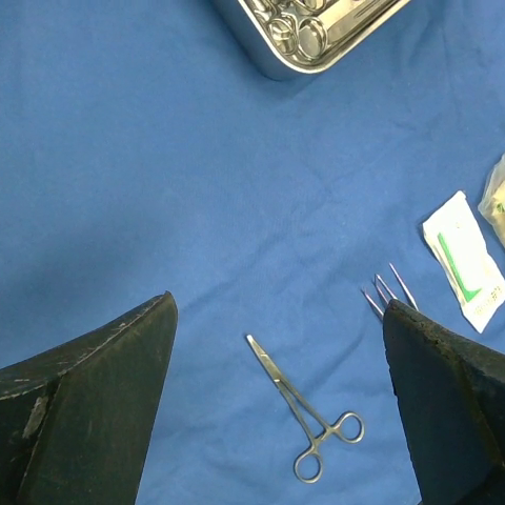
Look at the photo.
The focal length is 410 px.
jaw tip to the scissors @ x=283, y=384 distance ... 7.3 inches
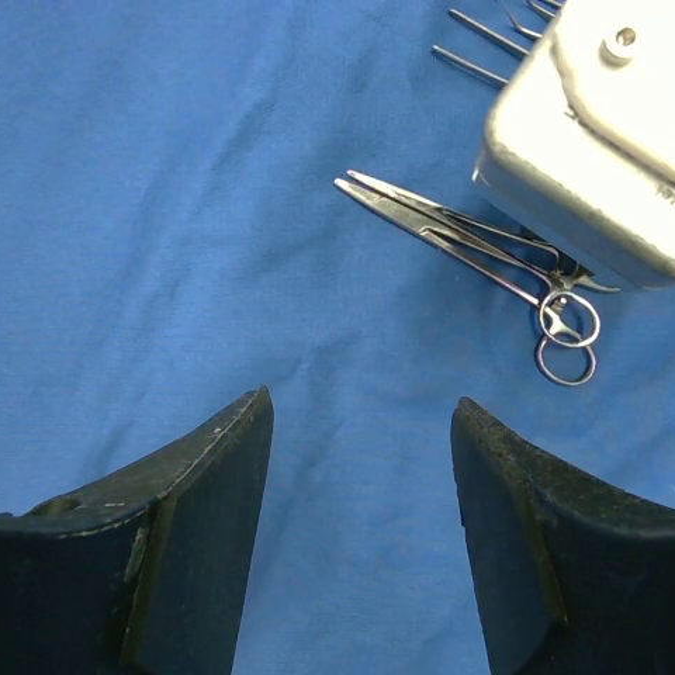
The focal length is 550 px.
jaw tip to the scissors @ x=446, y=228 distance ... 4.6 inches
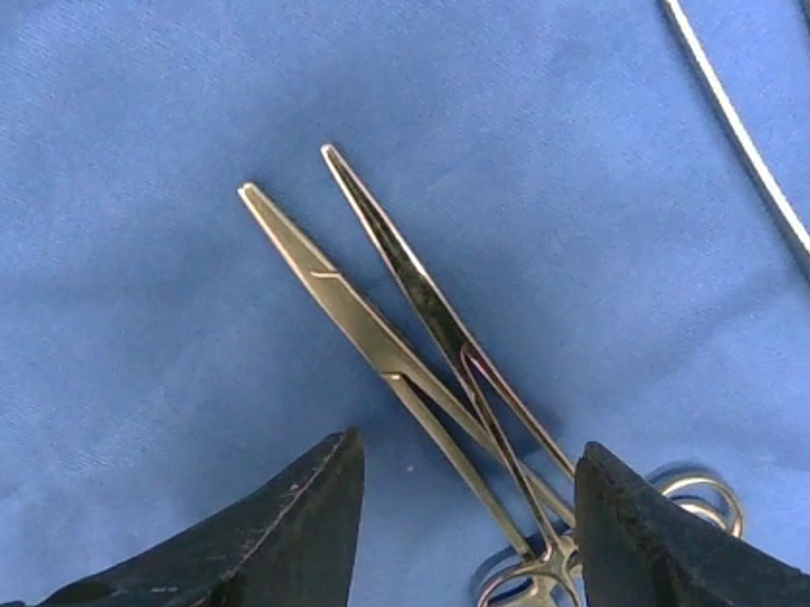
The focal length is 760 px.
jaw tip to the scissors @ x=537, y=582 distance ... 1.9 inches
